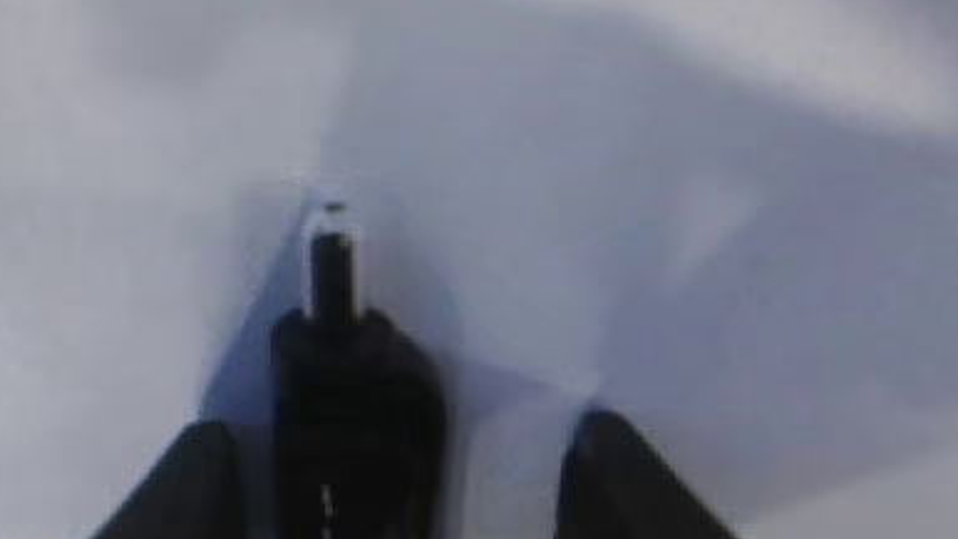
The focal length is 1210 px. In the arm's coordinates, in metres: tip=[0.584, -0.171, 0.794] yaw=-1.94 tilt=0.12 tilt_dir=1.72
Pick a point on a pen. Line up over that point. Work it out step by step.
Pen: at (358, 396)
Going straight down, the gripper lands at: (392, 453)
Gap right in the picture ≈ -0.002 m
Gap up in the picture ≈ 0.013 m
Picture right, in the arm's axes = (cos(yaw), sin(yaw)) = (cos(-1.94), sin(-1.94)) = (-0.361, -0.933)
Picture up, in the arm's axes = (-sin(yaw), cos(yaw)) = (0.933, -0.361)
Move = gap right × picture right + gap up × picture up = -0.002 × (-0.361, -0.933) + 0.013 × (0.933, -0.361) = (0.013, -0.003) m
Target = tip + move = (0.584, -0.171) + (0.013, -0.003) = (0.597, -0.174) m
Length of the move = √(0.013² + (-0.003)²) = 0.013 m
Already lined up (within 0.02 m)? 0.013 < 0.02, so yes
